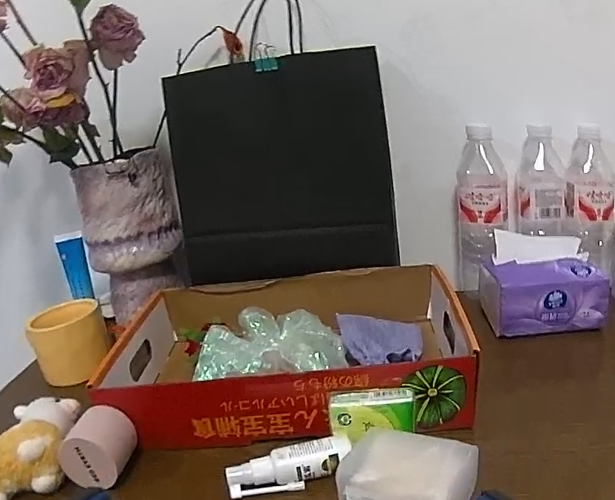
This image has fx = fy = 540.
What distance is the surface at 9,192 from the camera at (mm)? Roughly 827 mm
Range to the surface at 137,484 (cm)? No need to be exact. Roughly 40 cm
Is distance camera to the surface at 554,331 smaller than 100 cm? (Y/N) Y
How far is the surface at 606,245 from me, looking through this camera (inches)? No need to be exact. Roughly 25 in
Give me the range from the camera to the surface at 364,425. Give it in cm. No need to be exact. Roughly 40 cm
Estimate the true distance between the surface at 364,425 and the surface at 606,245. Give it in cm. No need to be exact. Roughly 45 cm
